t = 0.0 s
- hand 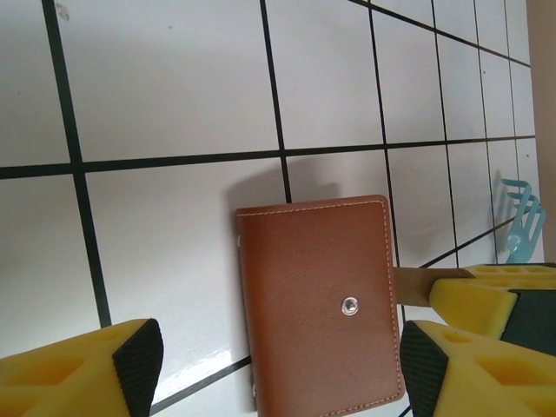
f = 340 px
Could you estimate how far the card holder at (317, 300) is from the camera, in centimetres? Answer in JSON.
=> {"answer_cm": 16.1}
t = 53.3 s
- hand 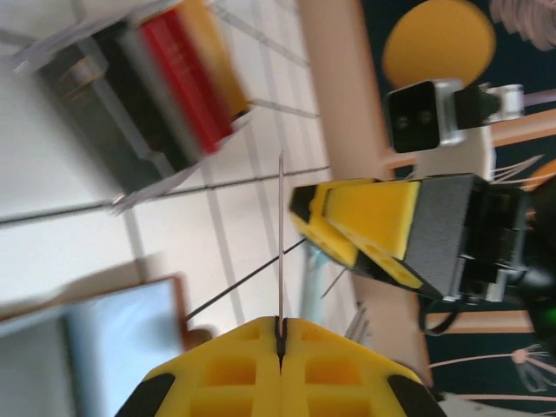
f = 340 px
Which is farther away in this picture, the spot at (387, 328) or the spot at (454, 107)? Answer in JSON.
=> {"answer": "spot at (387, 328)"}
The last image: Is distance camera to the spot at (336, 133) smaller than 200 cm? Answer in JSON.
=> {"answer": true}
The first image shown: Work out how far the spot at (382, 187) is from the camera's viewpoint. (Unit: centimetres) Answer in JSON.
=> {"answer_cm": 24.7}
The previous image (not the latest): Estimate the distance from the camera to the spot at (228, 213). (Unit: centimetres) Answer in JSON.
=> {"answer_cm": 16.5}
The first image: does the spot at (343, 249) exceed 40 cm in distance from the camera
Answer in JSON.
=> {"answer": false}
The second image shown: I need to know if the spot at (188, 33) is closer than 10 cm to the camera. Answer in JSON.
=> {"answer": false}
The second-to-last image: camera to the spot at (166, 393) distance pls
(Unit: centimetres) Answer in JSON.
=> {"answer_cm": 14.3}
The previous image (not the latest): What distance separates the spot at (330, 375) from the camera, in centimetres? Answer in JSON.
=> {"answer_cm": 16.2}
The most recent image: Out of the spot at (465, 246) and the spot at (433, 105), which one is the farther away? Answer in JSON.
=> {"answer": "spot at (433, 105)"}
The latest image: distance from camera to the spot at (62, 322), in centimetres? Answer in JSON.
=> {"answer_cm": 18.0}
